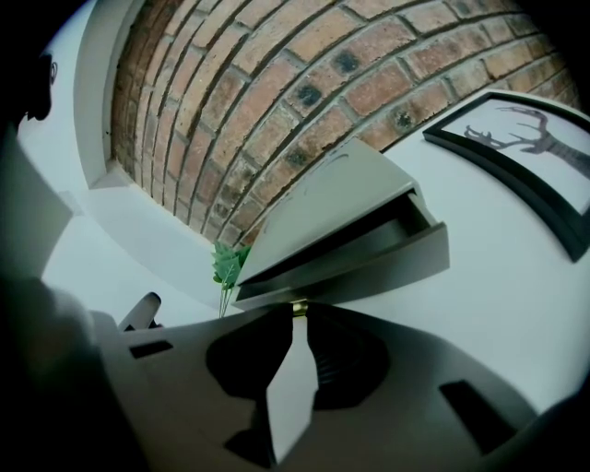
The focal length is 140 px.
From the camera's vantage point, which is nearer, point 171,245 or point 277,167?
point 277,167

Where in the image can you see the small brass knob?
(299, 307)

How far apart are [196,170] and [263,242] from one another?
25.6 cm

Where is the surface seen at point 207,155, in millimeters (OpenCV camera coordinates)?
(-195, -166, 240)

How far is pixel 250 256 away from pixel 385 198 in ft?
0.664

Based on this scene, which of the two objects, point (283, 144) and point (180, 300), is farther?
point (180, 300)

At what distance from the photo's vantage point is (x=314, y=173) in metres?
0.217

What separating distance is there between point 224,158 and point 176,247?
1.141 ft

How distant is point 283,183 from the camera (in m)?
0.267

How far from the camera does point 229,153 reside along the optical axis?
235mm

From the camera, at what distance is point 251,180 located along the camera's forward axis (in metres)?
0.270

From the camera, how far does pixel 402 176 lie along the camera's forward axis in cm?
6.9

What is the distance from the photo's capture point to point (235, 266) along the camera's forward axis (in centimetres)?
30.6

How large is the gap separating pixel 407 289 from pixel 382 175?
3.20 inches

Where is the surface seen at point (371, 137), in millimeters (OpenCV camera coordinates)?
(114, -154, 184)

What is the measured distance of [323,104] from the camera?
16.4 centimetres

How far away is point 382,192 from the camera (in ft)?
0.299

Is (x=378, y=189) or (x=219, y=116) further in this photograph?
(x=219, y=116)
